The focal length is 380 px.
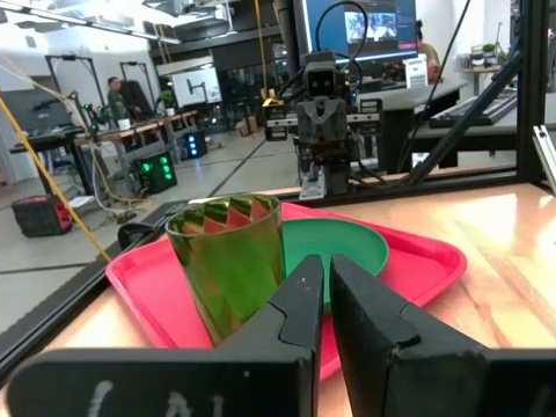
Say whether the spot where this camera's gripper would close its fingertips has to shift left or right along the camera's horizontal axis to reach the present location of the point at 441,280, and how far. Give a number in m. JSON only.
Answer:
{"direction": "right", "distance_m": 0.164}

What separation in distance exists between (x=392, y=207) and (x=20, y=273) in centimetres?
328.9

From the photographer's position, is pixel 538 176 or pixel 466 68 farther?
pixel 466 68

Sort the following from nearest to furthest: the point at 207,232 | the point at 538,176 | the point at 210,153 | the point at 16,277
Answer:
the point at 207,232
the point at 538,176
the point at 16,277
the point at 210,153

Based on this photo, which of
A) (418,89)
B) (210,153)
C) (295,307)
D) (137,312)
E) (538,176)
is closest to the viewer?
(295,307)

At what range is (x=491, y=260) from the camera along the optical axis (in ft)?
1.50

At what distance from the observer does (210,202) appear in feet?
1.08

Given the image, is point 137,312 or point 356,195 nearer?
point 137,312

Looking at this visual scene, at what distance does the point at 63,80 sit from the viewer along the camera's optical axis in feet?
15.93

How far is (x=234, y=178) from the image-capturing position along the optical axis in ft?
15.08

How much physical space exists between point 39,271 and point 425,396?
354.7 cm

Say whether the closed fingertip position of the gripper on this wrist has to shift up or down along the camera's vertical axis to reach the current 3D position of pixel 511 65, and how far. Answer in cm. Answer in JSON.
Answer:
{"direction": "up", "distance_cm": 27.1}

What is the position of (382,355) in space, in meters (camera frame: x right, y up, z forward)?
(0.017, -0.024, 0.061)

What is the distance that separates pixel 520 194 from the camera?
64.3 centimetres

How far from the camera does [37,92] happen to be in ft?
13.84

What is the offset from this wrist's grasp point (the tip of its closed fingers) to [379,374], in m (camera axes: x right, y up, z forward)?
(0.003, -0.009, -0.045)

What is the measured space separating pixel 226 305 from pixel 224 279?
22 millimetres

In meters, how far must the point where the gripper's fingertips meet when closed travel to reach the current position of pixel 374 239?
0.40

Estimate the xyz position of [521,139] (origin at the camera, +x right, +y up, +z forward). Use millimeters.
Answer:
(451, 128, 674)

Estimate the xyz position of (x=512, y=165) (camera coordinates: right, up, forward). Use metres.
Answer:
(0.479, 0.089, 0.744)

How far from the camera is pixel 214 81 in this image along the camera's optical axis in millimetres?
5837

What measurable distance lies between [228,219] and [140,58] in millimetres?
6110

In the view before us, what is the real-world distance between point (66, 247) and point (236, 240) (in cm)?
372.5

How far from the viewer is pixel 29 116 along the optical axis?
13.667 feet

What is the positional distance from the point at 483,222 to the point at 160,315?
0.48 m

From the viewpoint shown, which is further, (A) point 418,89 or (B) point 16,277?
(B) point 16,277

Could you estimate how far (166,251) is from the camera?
652 millimetres
